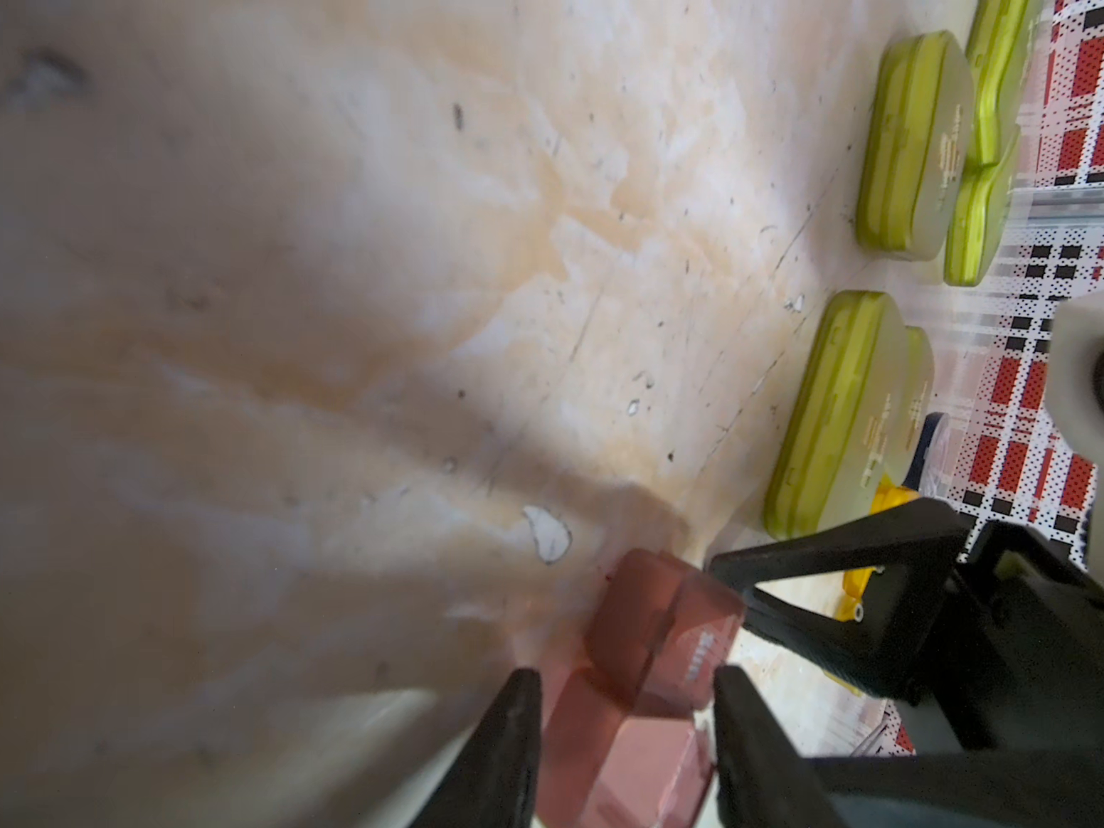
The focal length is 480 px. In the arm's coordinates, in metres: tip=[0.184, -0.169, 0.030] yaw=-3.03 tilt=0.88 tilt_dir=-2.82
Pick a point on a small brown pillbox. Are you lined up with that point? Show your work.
Small brown pillbox: at (649, 641)
Spot straight below the gripper: (555, 642)
Error right in the image ~ 0.012 m
Error up in the image ~ 0.002 m
Image right, in the arm's axes = (cos(yaw), sin(yaw)) = (cos(-3.03), sin(-3.03)) = (-0.994, -0.111)
Image up, in the arm's axes = (-sin(yaw), cos(yaw)) = (0.111, -0.994)
Move = error right * image right + error up * image up = 0.012 * (-0.994, -0.111) + 0.002 * (0.111, -0.994) = (-0.012, -0.003) m
New position = tip + move = (0.184, -0.169) + (-0.012, -0.003) = (0.172, -0.172) m
Distance to move = sqrt((-0.012)**2 + (-0.003)**2) = 0.012 m
Lined up (within 0.02 m)? 0.012 < 0.02, so yes
